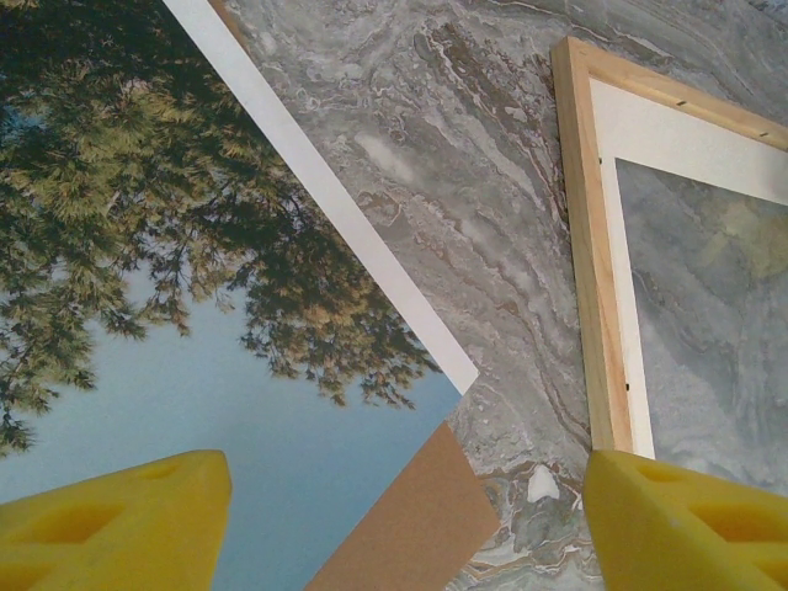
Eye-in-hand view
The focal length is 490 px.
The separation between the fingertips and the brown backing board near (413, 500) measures 12.4 centimetres.
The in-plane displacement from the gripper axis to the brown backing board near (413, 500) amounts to 0.3 centimetres right and 9.6 centimetres down.
